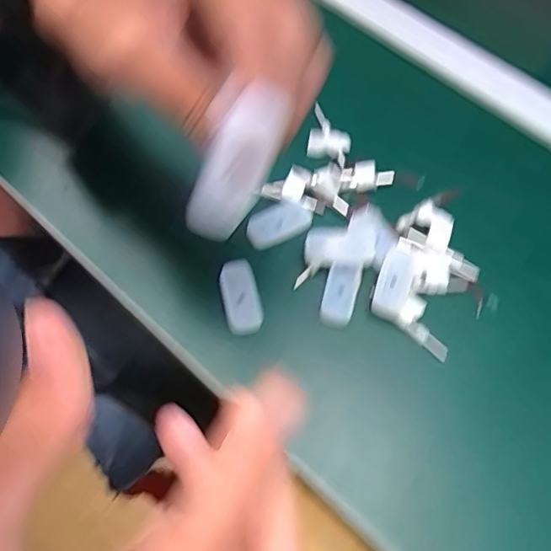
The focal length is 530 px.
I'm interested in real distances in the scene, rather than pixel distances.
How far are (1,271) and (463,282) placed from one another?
406mm

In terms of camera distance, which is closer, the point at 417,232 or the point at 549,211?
the point at 417,232

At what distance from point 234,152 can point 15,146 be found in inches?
11.46

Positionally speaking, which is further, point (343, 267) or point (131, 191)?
point (131, 191)

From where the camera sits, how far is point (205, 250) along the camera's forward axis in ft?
1.173

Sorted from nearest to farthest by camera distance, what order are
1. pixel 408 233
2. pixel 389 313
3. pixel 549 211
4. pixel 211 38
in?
pixel 211 38 < pixel 389 313 < pixel 408 233 < pixel 549 211

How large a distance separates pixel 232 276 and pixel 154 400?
22.9cm

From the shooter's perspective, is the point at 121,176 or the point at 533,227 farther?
the point at 533,227

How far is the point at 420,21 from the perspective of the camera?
0.498 m

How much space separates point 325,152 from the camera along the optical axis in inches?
15.74

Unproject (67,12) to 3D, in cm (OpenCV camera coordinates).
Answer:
(-9.6, -12.2, 24.5)

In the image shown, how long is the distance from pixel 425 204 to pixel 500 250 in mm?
249

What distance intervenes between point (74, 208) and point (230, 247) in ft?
0.430

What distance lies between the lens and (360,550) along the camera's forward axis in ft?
0.926

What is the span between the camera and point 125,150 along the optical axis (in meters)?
0.379

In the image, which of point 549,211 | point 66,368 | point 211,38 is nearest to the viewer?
point 66,368

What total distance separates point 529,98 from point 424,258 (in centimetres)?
23.4

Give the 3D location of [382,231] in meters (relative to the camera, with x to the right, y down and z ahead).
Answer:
(0.072, -0.030, 0.354)

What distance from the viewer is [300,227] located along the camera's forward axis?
358 millimetres

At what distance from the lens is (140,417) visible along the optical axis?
1.683 ft

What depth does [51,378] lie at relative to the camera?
13.9 cm

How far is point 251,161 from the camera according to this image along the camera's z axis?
182mm

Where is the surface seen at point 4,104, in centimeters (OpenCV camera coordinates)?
(-20.6, -13.0, 40.3)
